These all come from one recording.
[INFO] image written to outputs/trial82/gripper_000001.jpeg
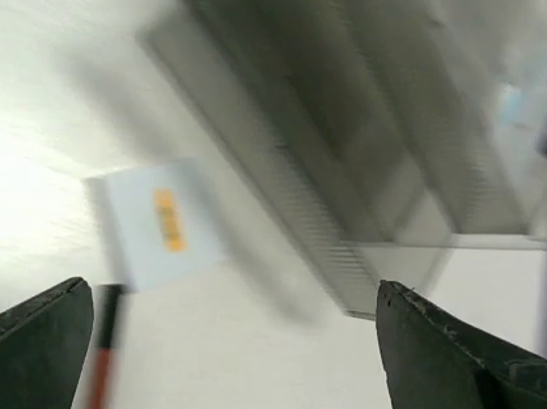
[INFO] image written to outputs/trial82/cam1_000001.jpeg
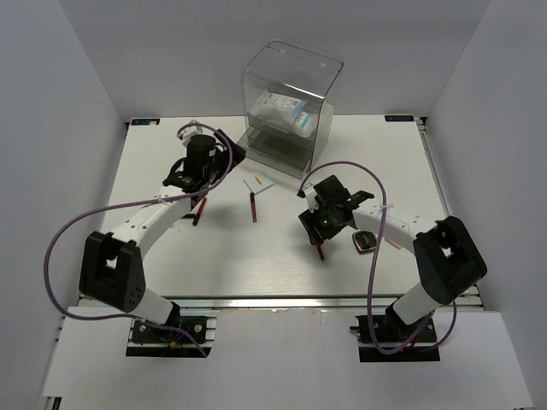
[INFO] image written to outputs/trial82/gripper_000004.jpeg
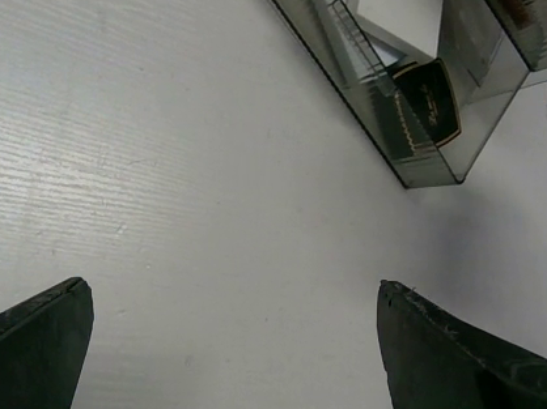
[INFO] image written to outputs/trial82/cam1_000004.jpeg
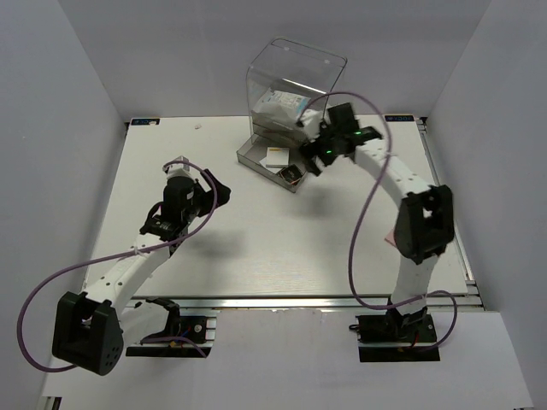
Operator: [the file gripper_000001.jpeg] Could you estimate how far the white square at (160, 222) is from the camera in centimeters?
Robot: 33
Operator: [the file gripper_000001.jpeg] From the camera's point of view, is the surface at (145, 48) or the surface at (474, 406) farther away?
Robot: surface at (145, 48)
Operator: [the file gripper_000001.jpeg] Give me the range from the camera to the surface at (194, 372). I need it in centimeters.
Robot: 35
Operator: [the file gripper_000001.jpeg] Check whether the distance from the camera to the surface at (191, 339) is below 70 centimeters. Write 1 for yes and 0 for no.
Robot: 1
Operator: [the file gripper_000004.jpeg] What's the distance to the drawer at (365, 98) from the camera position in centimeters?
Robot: 36
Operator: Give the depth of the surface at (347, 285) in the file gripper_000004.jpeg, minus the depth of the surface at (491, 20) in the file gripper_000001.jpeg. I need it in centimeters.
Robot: 9
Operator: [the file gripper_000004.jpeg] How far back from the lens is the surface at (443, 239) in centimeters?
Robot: 43
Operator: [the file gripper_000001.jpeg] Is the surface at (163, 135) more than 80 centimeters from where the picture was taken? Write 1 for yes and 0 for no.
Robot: 0
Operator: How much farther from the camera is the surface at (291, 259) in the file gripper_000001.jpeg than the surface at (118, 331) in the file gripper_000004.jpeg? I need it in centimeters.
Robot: 15
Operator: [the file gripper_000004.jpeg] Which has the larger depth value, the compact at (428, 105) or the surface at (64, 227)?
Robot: compact at (428, 105)
